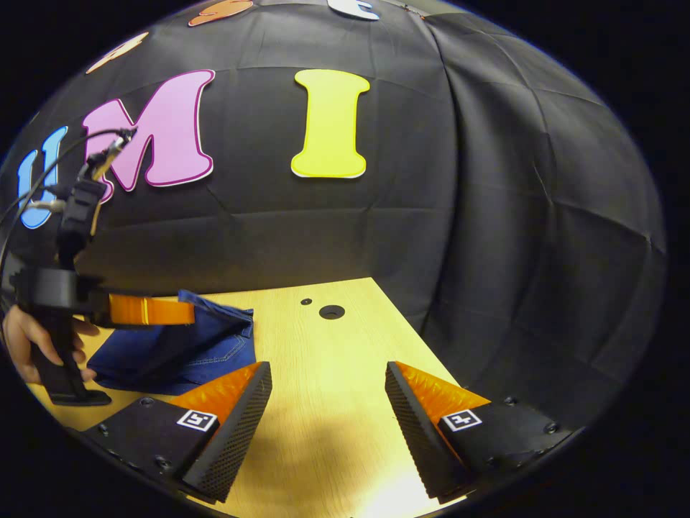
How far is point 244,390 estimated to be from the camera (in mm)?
94

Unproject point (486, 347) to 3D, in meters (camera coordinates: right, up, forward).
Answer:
(0.475, -0.320, 0.603)

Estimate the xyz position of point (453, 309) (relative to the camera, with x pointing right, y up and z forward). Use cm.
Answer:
(36.4, -18.6, 68.6)

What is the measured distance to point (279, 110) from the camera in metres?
0.35

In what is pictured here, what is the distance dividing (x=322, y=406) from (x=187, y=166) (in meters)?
0.54

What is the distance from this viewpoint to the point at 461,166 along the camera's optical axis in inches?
21.15

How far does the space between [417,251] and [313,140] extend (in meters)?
0.43

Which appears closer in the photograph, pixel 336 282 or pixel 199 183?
pixel 199 183

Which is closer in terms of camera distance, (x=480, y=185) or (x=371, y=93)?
(x=371, y=93)

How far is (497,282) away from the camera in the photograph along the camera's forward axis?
54.5 cm

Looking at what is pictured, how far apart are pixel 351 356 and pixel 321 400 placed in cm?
11.2

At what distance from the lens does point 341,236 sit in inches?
21.58

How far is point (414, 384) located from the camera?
106mm

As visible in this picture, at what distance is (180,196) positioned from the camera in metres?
0.37

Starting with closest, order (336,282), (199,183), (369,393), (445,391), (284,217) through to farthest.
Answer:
(445,391) < (369,393) < (199,183) < (284,217) < (336,282)

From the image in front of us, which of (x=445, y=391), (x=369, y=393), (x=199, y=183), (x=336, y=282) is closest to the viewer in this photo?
(x=445, y=391)

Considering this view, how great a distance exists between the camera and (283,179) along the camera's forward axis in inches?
17.09

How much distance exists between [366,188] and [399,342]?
1.236ft

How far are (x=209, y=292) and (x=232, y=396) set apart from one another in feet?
1.70

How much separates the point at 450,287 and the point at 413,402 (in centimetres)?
67.6

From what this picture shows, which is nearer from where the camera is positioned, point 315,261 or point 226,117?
point 226,117

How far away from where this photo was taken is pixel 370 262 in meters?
0.62

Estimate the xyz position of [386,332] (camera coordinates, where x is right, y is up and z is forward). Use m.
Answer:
(0.085, -0.164, 0.435)
